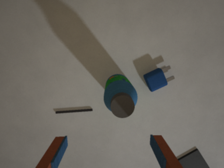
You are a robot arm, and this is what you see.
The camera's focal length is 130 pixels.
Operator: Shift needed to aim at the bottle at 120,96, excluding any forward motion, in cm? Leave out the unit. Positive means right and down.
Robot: +1, -5
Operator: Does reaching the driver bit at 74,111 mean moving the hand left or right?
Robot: left
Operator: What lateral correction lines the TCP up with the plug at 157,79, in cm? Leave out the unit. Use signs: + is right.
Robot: +9
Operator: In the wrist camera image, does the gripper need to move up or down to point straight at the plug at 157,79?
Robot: up
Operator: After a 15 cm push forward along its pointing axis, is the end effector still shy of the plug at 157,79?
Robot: No.
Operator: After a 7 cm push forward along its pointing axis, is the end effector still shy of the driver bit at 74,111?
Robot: Yes.
